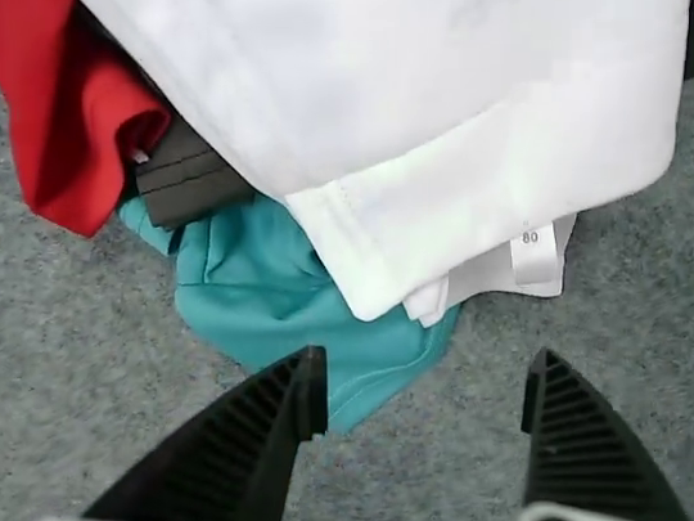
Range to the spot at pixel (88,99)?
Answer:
6.8 inches
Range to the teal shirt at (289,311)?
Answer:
8.9 inches
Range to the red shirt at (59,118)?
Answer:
6.9 inches
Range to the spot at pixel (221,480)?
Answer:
3.5 inches
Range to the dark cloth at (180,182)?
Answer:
7.5 inches
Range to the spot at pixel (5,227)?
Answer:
9.1 inches
